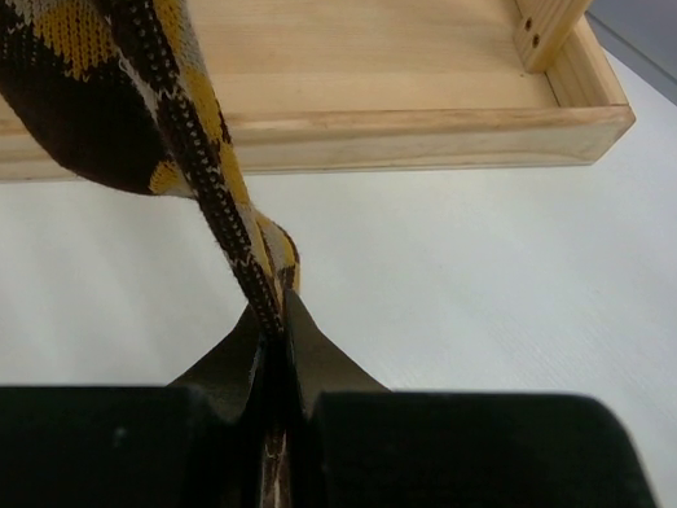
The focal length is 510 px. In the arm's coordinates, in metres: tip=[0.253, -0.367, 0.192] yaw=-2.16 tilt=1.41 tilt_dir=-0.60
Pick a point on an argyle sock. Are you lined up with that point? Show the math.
Argyle sock: at (93, 55)
Going straight down, the gripper lands at: (260, 426)
Offset right in the image ≈ -0.041 m
Offset up in the image ≈ 0.029 m
Image right, in the arm's axes = (cos(yaw), sin(yaw)) = (cos(-2.16), sin(-2.16)) = (-0.556, -0.831)
Image up, in the arm's axes = (-sin(yaw), cos(yaw)) = (0.831, -0.556)
Move = offset right × image right + offset up × image up = -0.041 × (-0.556, -0.831) + 0.029 × (0.831, -0.556) = (0.047, 0.018) m
Goal = tip + move = (0.253, -0.367) + (0.047, 0.018) = (0.300, -0.349) m
Distance to move = √(0.047² + 0.018²) = 0.050 m
Lined up (within 0.02 m)? 0.050 ≥ 0.02, so no
